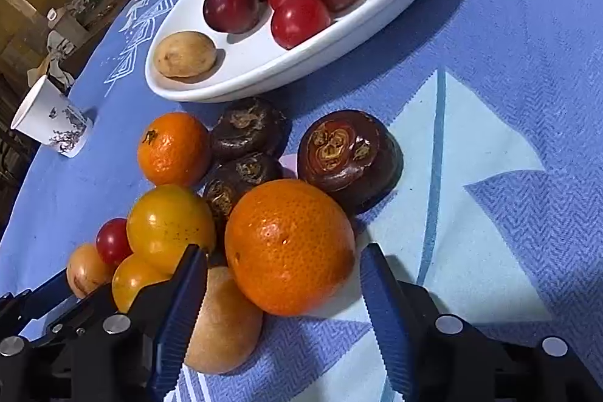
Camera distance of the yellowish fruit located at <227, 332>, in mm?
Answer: 126 millimeters or so.
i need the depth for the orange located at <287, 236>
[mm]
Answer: About 111 millimeters.
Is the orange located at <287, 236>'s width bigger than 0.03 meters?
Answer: Yep.
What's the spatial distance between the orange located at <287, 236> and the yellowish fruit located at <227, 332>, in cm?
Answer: Around 4.9 centimeters, point to point.
